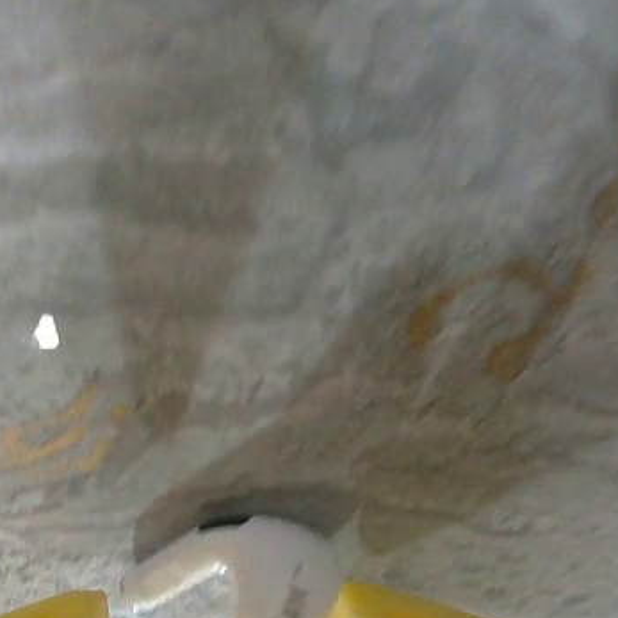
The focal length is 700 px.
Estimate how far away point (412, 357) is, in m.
0.07
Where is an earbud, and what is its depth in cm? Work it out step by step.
Pixel: (287, 574)
Edges: (168, 545), (328, 614)
Apparent span = √((328 - 168)² + (614 - 545)²) = 174 px
Physical span ≈ 2.3 cm
Depth = focal length × physical span / apparent span = 700 × 2.3 / 174 = 9.3 cm
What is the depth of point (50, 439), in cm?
9.0
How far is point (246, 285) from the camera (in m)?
0.07
